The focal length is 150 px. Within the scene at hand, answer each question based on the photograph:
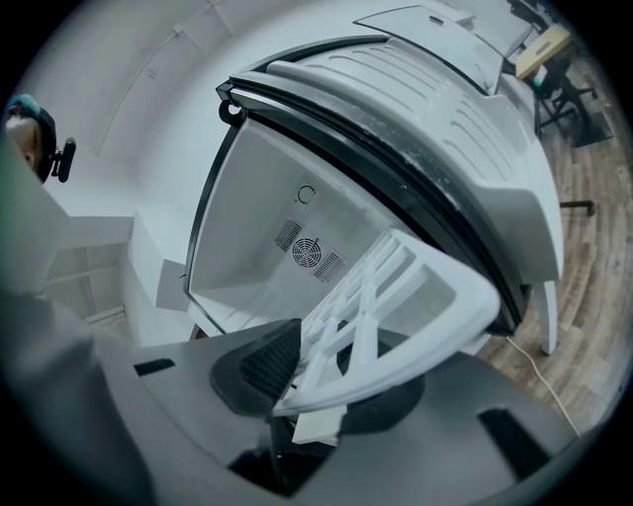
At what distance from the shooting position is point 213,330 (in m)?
0.696

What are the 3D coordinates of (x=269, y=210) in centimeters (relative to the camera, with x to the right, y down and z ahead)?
(-11.2, -9.3, 33.6)

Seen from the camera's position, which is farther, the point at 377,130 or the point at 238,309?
the point at 238,309

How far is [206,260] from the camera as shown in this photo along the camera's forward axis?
0.259 metres

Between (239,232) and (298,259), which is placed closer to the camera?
(239,232)

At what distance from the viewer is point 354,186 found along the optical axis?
13.4cm

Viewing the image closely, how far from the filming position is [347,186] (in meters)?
0.137

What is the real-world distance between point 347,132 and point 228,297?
392 mm

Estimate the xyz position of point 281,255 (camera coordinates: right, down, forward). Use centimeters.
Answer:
(-10.1, 1.4, 41.2)

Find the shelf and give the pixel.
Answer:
(396, 306)

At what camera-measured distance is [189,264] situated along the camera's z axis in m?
0.242

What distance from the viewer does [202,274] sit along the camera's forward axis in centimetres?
27.1

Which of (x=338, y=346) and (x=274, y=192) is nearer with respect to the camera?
(x=338, y=346)

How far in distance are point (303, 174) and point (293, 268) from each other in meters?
0.247

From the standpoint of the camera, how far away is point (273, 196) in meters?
0.304

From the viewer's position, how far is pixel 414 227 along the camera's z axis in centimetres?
12.8

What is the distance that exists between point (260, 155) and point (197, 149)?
0.784 metres

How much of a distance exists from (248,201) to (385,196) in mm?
231
